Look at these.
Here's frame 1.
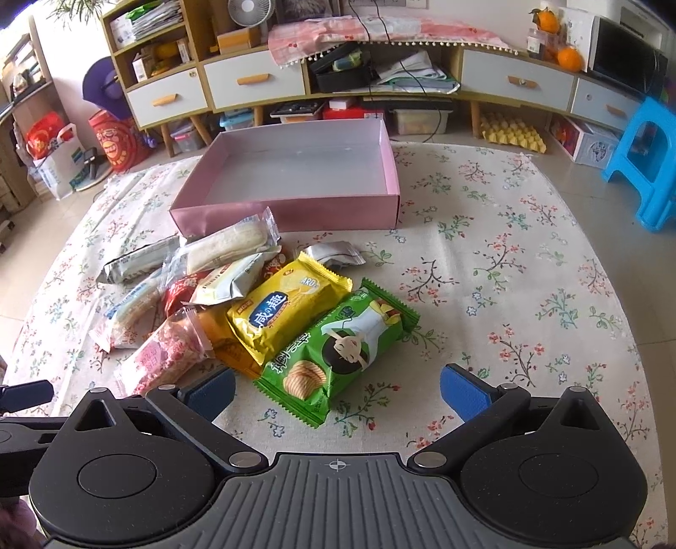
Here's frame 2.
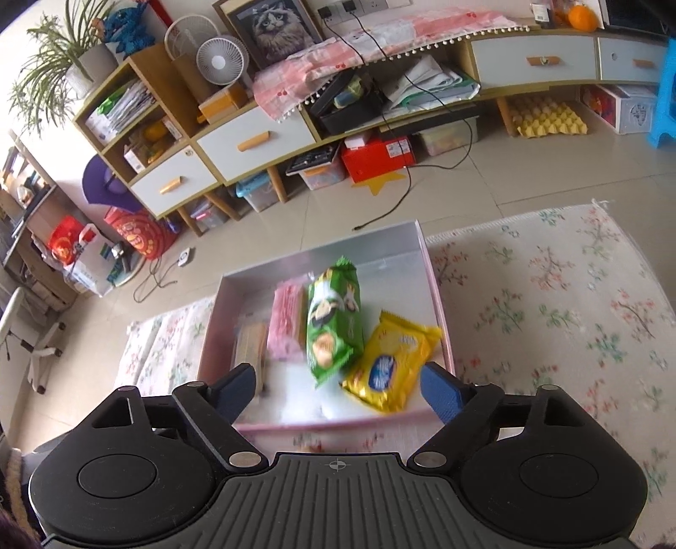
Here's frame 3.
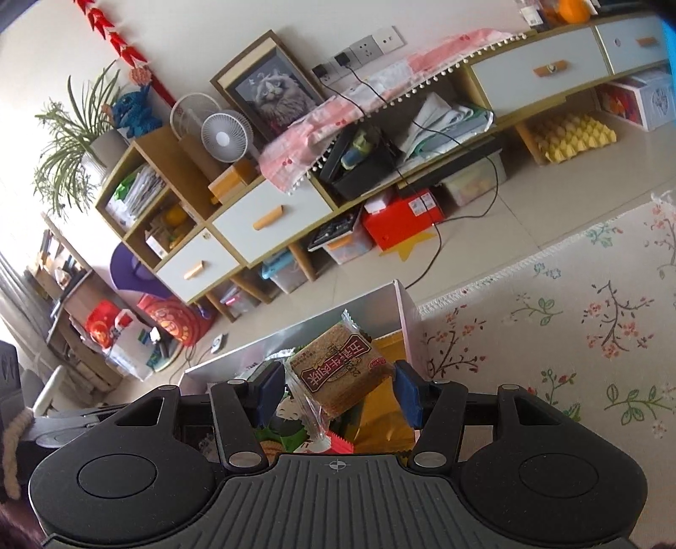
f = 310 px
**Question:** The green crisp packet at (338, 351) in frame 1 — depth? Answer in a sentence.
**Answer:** The green crisp packet at (338, 351) in frame 1 appears at a camera distance of 0.204 meters.

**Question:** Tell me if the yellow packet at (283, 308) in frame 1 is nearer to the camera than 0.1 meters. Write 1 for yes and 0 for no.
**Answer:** 0

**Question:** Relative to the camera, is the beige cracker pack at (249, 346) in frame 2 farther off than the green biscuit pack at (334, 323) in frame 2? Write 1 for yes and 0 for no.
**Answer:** 1

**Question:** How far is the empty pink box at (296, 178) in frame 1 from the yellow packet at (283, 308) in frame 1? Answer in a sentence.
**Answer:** The real-world distance between the empty pink box at (296, 178) in frame 1 and the yellow packet at (283, 308) in frame 1 is approximately 0.244 meters.

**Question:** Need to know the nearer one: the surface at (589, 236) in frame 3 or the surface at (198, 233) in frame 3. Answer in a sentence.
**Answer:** For the surface at (589, 236) in frame 3 versus the surface at (198, 233) in frame 3, closer to the camera is the surface at (589, 236) in frame 3.

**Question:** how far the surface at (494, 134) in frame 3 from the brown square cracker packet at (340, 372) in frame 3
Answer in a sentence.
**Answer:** The surface at (494, 134) in frame 3 and the brown square cracker packet at (340, 372) in frame 3 sit about 0.871 meters from each other.

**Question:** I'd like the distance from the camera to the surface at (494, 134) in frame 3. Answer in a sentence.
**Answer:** The camera is separated from the surface at (494, 134) in frame 3 by 0.724 meters.

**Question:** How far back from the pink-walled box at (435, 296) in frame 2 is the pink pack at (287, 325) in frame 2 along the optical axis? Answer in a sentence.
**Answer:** Behind the pink-walled box at (435, 296) in frame 2, at a greater camera distance, sits the pink pack at (287, 325) in frame 2, by 0.057 meters.

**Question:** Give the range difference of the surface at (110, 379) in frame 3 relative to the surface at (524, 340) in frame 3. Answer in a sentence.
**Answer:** Compared with the surface at (524, 340) in frame 3, the surface at (110, 379) in frame 3 is farther from the lens by 1.717 meters.

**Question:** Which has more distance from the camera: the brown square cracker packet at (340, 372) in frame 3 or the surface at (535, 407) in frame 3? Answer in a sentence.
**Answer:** In terms of distance to the camera, between the surface at (535, 407) in frame 3 and the brown square cracker packet at (340, 372) in frame 3 the larger belongs to the brown square cracker packet at (340, 372) in frame 3.

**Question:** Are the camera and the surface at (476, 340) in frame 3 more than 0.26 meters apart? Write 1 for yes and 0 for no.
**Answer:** 0

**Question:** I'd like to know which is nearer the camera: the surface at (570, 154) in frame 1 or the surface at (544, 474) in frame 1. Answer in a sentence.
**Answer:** Comparing the surface at (570, 154) in frame 1 and the surface at (544, 474) in frame 1, the smaller distance from the camera belongs to the surface at (544, 474) in frame 1.

